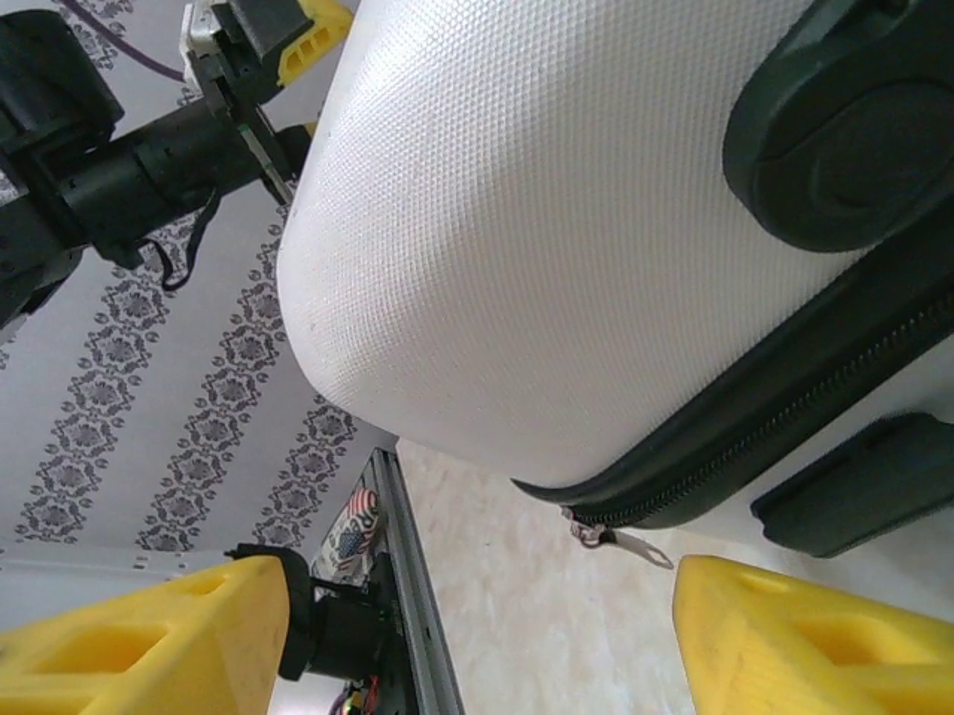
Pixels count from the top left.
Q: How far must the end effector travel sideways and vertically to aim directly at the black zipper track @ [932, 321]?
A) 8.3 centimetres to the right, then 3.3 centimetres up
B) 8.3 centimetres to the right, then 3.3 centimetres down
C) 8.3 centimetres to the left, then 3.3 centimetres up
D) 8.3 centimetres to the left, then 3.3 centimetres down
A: A
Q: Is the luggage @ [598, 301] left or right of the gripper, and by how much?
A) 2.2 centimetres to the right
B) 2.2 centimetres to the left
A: A
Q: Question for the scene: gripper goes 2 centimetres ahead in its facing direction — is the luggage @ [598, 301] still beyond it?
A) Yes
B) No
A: A
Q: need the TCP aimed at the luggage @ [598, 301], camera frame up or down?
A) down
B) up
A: B
